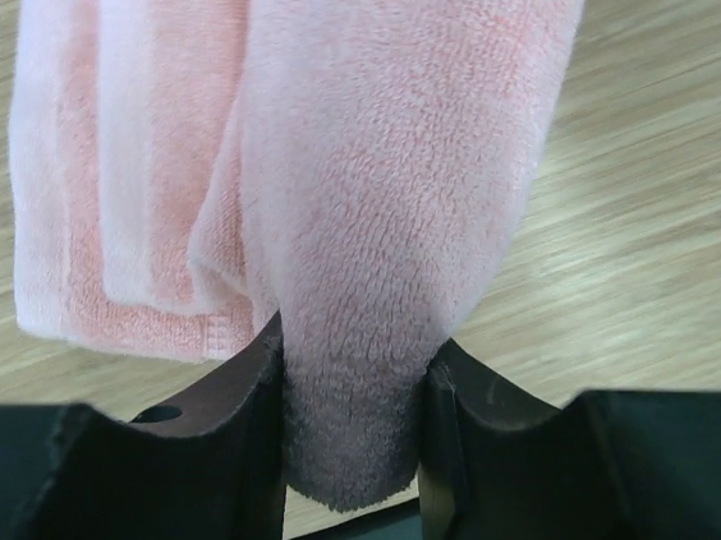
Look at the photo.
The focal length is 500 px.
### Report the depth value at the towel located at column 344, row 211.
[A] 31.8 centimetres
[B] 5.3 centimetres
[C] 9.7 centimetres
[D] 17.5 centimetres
C

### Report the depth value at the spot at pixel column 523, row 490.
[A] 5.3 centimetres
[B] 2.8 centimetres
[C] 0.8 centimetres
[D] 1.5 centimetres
A

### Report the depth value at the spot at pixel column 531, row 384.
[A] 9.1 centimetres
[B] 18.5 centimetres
B

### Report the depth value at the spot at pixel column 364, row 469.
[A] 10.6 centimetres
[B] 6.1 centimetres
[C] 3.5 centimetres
A

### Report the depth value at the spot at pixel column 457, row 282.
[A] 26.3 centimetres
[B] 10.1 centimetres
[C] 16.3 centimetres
B

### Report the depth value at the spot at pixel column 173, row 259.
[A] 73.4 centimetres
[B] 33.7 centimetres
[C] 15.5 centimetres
C

